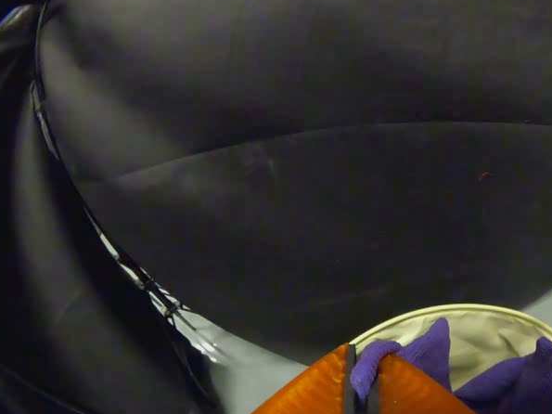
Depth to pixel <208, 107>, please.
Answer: ~36 centimeters
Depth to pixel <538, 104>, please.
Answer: ~28 centimeters
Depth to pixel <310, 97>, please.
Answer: ~35 centimeters
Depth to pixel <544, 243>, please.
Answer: ~42 centimeters
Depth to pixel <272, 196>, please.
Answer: ~43 centimeters
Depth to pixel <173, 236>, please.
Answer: ~47 centimeters
